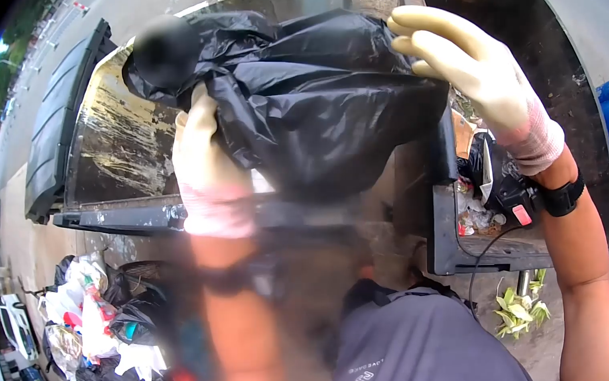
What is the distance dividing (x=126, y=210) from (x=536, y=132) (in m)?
0.736

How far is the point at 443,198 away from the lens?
404 millimetres

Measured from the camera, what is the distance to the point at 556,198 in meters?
0.141

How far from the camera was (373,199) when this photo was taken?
1.336 meters

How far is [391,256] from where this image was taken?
1.234 m

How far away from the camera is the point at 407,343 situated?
10.17 inches

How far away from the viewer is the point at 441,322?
276 millimetres

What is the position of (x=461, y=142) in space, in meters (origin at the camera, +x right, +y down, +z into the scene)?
(0.695, -0.238, 0.935)

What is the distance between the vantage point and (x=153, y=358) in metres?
0.572

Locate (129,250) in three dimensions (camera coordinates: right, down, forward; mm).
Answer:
(-1624, 474, 1785)

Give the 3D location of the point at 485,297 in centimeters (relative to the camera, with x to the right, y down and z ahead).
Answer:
(106.9, 61.9, 107.1)

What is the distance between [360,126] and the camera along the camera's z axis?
0.202m

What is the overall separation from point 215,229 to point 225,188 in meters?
0.036

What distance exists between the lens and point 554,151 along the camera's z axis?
0.121 m
